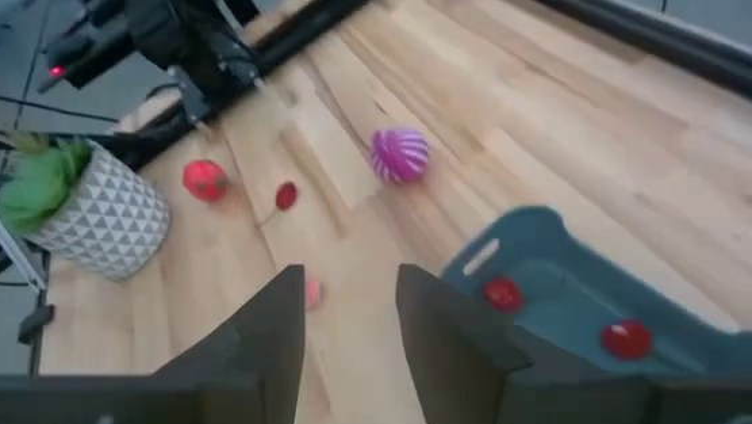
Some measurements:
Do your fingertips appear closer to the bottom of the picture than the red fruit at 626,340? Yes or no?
no
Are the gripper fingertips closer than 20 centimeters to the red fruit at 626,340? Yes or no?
no
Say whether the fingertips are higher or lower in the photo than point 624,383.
higher
